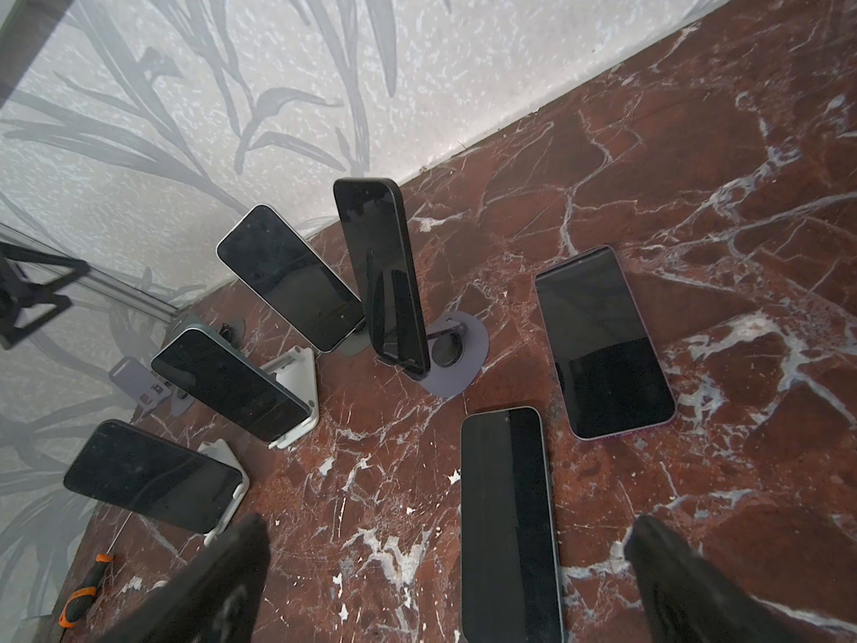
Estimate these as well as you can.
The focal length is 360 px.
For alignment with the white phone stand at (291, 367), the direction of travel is left.
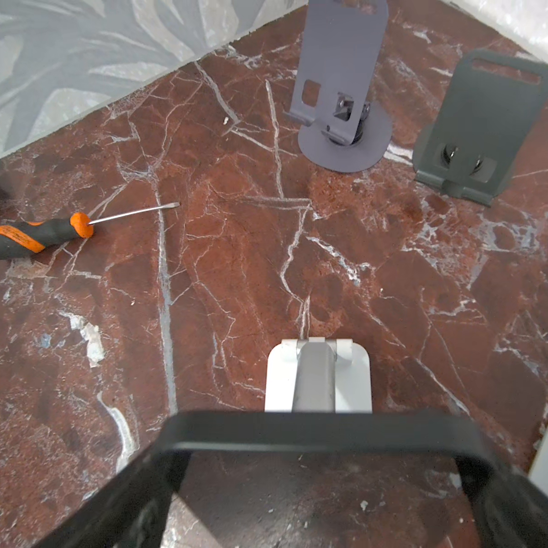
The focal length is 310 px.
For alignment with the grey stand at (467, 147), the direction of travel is right.
